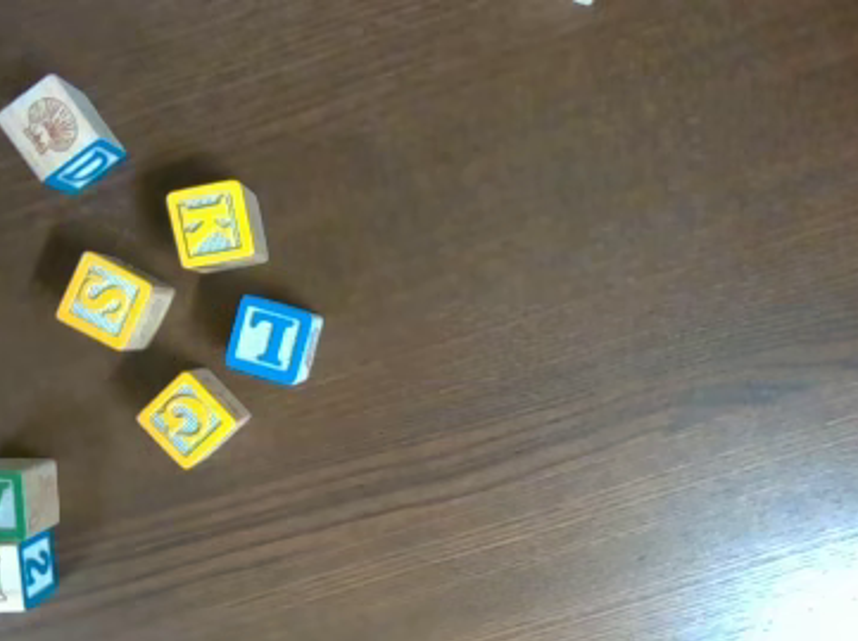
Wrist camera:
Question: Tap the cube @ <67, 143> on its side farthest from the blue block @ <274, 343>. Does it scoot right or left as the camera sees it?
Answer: Right

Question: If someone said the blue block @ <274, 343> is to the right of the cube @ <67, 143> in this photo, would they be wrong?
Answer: No

